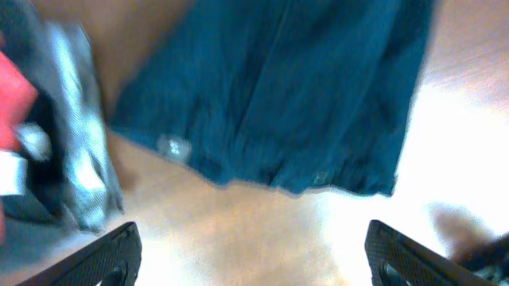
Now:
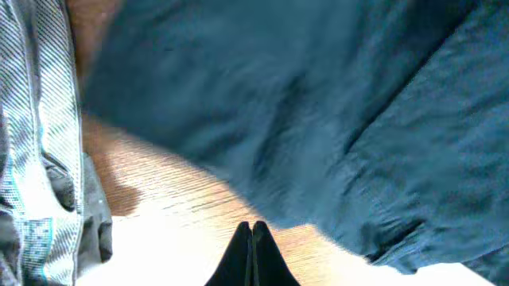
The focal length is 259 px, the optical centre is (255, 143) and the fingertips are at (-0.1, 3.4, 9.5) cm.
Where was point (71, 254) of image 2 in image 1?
[101, 207]
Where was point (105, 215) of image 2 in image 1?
[118, 188]
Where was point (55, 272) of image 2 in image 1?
[93, 218]
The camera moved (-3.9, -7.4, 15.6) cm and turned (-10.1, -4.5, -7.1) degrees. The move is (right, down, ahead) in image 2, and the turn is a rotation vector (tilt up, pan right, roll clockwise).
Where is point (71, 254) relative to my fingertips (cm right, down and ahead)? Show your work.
In image 1: (101, 207)
Lens distortion: small
Without the rotation = (101, 207) rotated by (10.1, 4.5, 7.1) degrees = (127, 142)
Shift in y = 142 - 254 = -112 px
Pixels from centre = 142 - 143 = -1 px
Depth = (focal length * move down - pixels from centre * move ahead) / shift = (259 * (-7.4) - (-1) * 15.6) / (-112) = (-1916.6 - (-15.6)) / (-112) = -1901 / (-112) = 17.0 cm
Right of the camera: about -12.3 cm
Down from the camera: about 7.4 cm
Offset = (right, down, depth) - fingertips = (-12.3, 7.4, 17.0) - (-0.1, 3.4, 9.5) = (-12.2, 4.0, 7.5) cm
Between the fingers? no
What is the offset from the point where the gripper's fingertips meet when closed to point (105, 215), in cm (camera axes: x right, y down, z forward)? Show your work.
In image 1: (118, 188)
Lens distortion: small
Without the rotation = (118, 188) rotated by (10.1, 4.5, 7.1) degrees = (143, 126)
Shift in y = 126 - 215 = -89 px
Pixels from centre = 126 - 143 = -17 px
Depth = (focal length * move down - pixels from centre * move ahead) / shift = (259 * (-7.4) - (-17) * 15.6) / (-89) = (-1916.6 - (-265.2)) / (-89) = -1651.4 / (-89) = 18.6 cm
Right of the camera: about -10.9 cm
Down from the camera: about 5.3 cm
Offset = (right, down, depth) - fingertips = (-10.9, 5.3, 18.6) - (-0.1, 3.4, 9.5) = (-10.8, 1.9, 9.1) cm
Between the fingers? no
